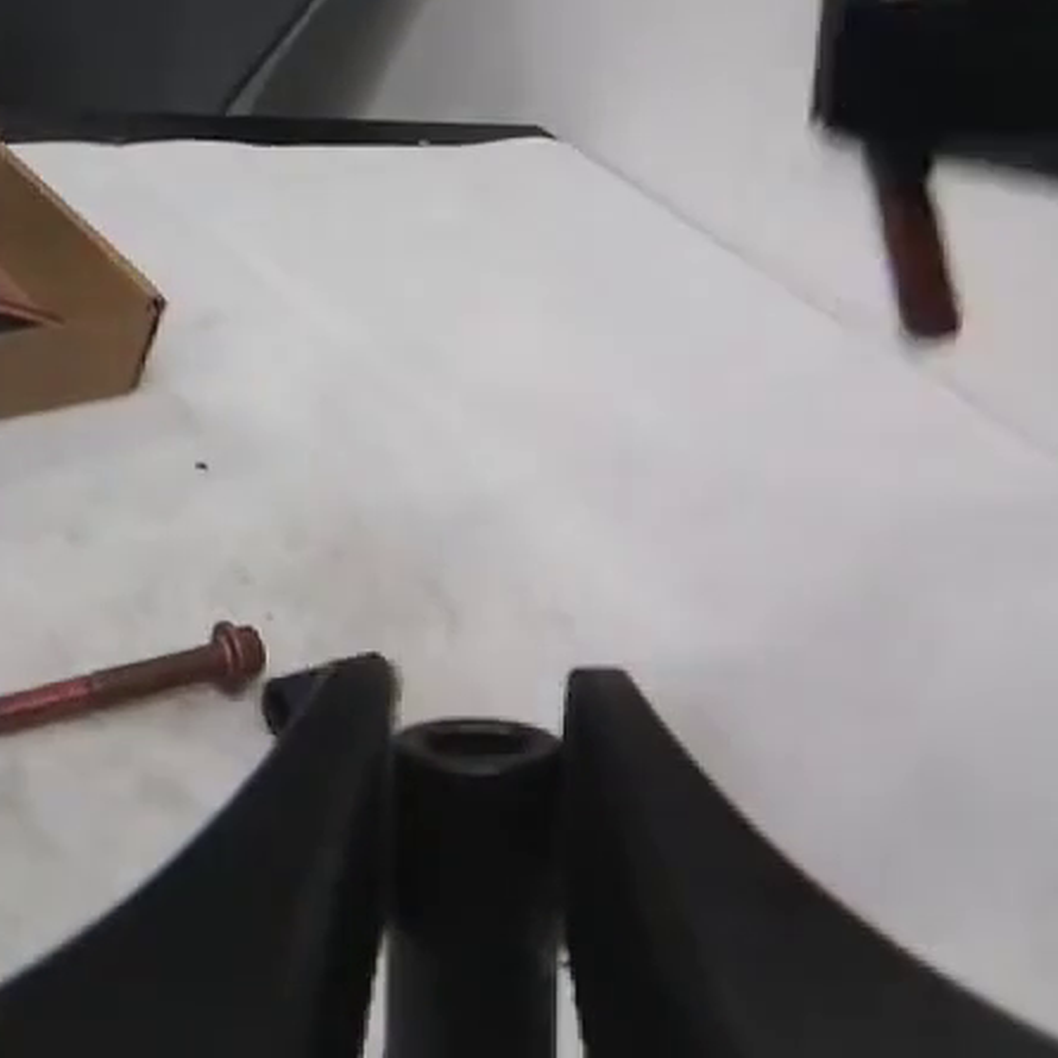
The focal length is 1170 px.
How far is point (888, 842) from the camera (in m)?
0.36
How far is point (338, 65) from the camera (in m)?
1.07
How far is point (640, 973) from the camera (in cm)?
7.6
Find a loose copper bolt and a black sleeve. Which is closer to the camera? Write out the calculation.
Loose copper bolt: pixel (117, 683), depth ≈ 30.6 cm
Black sleeve: pixel (474, 809), depth ≈ 10.0 cm
Compare the depths: 10.0 < 30.6
Closer to the camera: black sleeve
